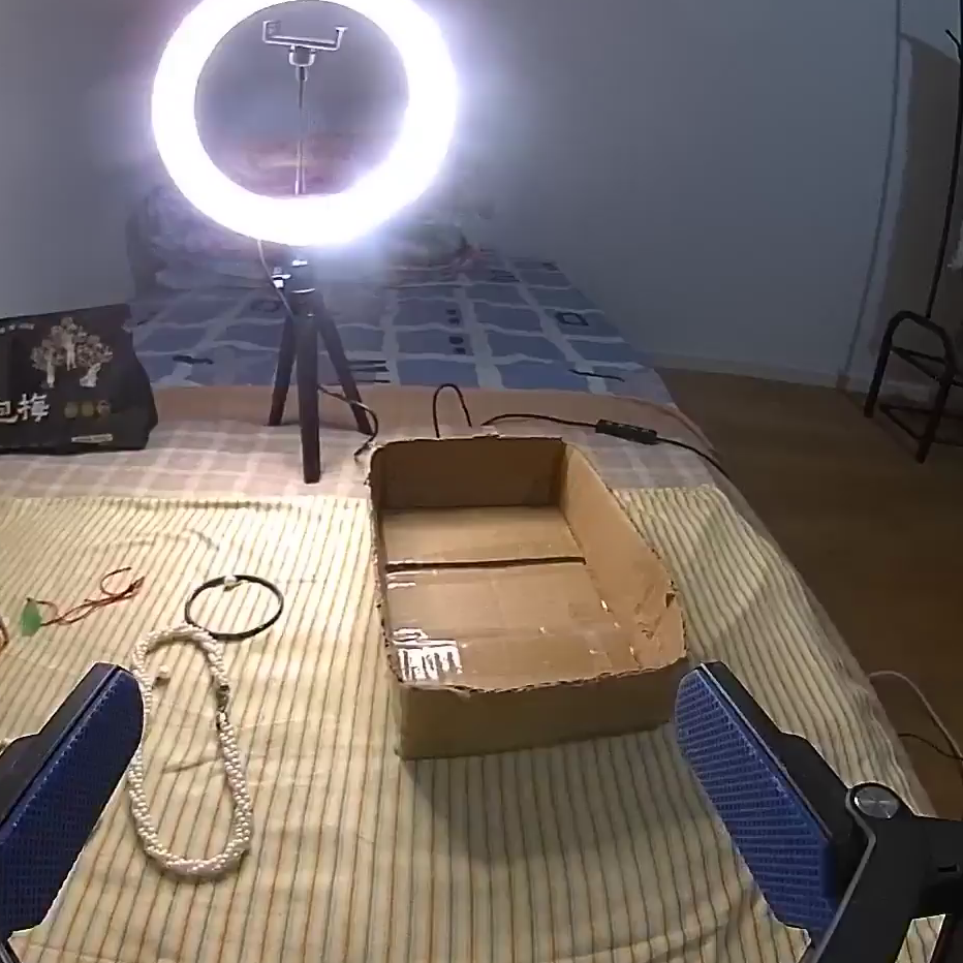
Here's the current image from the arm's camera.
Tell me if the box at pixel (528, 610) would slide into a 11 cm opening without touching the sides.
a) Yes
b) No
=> b)
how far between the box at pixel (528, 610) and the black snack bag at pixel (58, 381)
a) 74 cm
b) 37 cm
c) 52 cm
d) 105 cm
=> c)
